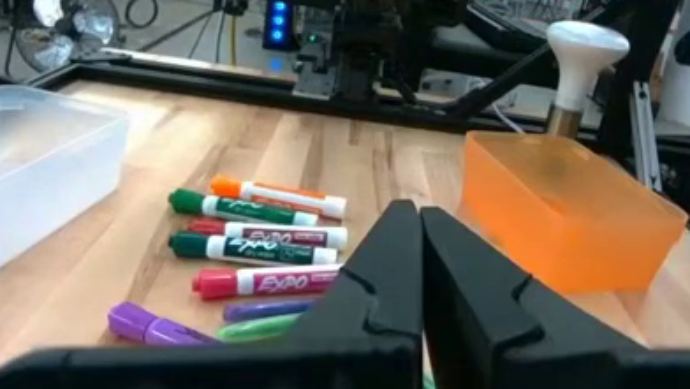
- Name the horizontal side of the purple marker located at <139, 333>, as seen in the picture, where the gripper is.
= right
- In which vertical direction, as seen in the image, should the gripper move to get closer to the purple marker located at <139, 333>?
= down
